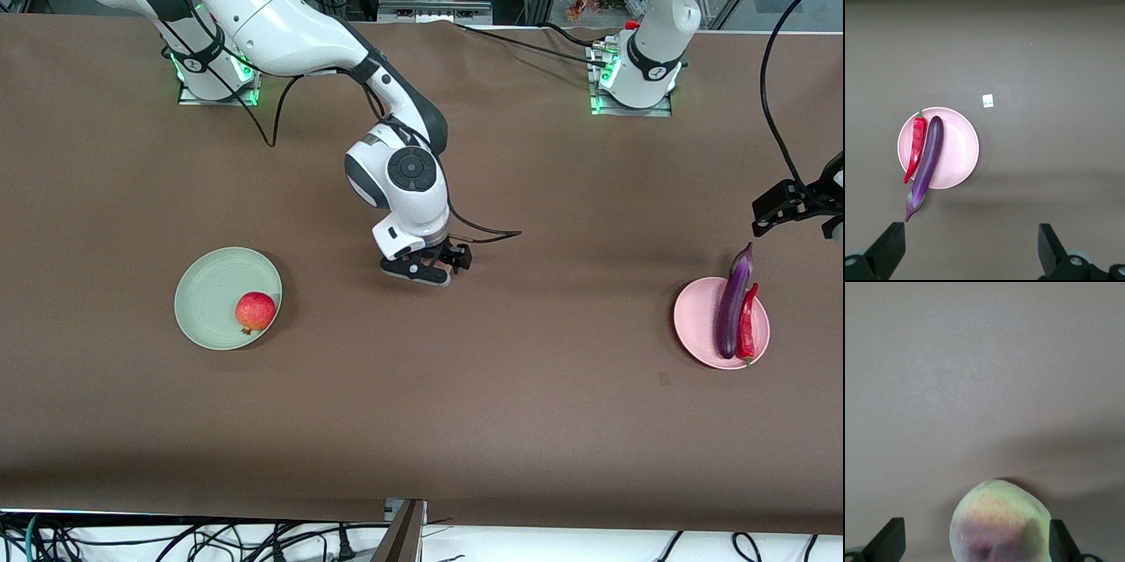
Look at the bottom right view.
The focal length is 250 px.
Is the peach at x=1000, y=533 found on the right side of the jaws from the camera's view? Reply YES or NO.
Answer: YES
